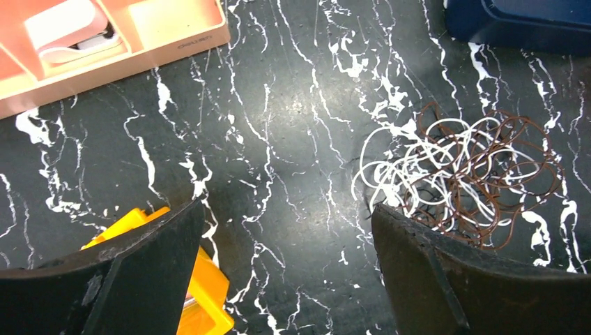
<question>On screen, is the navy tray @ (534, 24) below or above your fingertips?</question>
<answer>In the image, the navy tray @ (534, 24) is above the fingertips.</answer>
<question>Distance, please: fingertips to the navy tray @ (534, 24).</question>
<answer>The fingertips are 28.7 cm from the navy tray @ (534, 24).</answer>
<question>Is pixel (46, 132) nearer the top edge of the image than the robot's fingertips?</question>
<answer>Yes.</answer>
